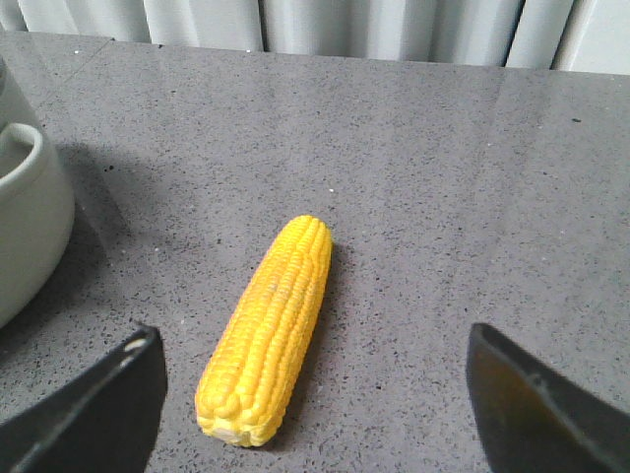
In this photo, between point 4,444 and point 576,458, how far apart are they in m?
0.078

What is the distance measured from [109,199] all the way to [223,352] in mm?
226

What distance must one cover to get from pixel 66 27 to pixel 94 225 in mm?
393

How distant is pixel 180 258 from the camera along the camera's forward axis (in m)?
0.368

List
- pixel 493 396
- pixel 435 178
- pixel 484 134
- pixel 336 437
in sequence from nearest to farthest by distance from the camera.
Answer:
pixel 493 396
pixel 336 437
pixel 435 178
pixel 484 134

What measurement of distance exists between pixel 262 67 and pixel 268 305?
390mm

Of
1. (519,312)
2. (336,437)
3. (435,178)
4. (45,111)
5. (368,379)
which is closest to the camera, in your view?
(336,437)

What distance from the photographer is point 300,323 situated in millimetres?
278

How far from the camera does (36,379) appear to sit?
0.983ft

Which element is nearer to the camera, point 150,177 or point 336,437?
point 336,437

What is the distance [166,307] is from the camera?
0.336 meters

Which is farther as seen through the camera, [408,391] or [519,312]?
[519,312]

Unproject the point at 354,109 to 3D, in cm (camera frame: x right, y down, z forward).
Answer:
(3.9, -12.4, 51.5)

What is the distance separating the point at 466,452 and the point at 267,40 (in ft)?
1.734

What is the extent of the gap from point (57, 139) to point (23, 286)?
0.736 feet

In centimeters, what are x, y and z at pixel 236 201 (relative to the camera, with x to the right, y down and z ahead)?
(-7.1, -2.1, 41.4)

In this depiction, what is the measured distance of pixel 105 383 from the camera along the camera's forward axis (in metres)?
0.078

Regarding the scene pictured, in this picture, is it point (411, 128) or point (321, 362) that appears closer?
point (321, 362)

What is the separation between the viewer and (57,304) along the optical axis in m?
0.339

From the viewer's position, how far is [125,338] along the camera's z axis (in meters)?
0.320

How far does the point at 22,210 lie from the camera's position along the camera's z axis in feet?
0.956

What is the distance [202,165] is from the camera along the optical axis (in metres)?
0.450

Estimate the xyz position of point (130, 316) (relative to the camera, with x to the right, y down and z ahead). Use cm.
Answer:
(-12.9, 6.2, 33.2)
